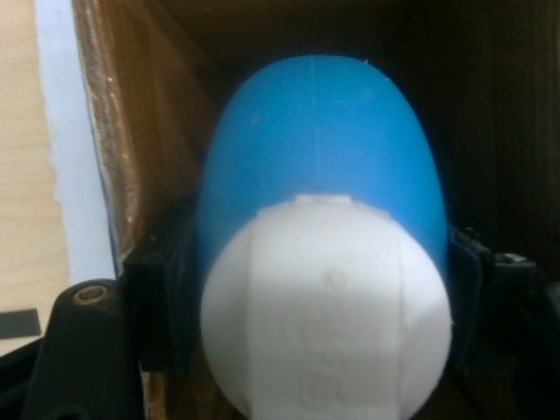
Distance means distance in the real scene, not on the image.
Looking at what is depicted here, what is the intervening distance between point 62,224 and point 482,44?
27.8 centimetres

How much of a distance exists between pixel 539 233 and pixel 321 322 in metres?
0.054

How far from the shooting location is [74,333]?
0.197 feet

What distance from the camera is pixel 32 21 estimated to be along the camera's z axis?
0.261 meters

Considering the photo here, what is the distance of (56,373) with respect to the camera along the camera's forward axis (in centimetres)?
5.3

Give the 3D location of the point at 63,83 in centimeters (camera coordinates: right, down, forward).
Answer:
(-14.7, -8.6, 25.5)

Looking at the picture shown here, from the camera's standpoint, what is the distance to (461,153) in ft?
0.434

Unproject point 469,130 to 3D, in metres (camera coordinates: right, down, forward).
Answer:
(0.062, -0.026, 0.125)

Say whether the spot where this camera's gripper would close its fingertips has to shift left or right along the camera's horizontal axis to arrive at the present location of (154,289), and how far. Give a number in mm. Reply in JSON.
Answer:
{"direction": "left", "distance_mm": 31}

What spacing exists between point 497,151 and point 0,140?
317 millimetres

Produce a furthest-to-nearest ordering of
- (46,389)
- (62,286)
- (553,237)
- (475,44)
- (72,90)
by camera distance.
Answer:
(62,286) → (72,90) → (475,44) → (553,237) → (46,389)

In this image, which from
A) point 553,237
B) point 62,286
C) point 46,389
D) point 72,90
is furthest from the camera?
point 62,286

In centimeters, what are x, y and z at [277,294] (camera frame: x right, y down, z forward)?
(0.0, 1.4, 6.1)

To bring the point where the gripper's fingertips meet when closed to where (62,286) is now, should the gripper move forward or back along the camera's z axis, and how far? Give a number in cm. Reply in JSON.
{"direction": "forward", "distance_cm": 16.5}

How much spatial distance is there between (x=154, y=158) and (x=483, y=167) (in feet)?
0.321

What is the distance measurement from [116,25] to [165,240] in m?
0.050

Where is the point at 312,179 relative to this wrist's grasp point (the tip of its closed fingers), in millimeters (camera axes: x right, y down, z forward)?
(-1, -13, -41)

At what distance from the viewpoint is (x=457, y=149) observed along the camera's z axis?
135 millimetres

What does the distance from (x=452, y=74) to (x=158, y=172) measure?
0.107m

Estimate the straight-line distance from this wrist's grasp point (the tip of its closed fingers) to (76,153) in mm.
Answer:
212

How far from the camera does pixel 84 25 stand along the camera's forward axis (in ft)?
0.249

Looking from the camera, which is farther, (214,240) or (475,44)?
(475,44)

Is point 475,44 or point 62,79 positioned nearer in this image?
point 475,44

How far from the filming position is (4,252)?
0.932ft

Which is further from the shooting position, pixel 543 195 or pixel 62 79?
pixel 62 79

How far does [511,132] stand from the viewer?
0.102 m

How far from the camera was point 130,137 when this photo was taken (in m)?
0.086
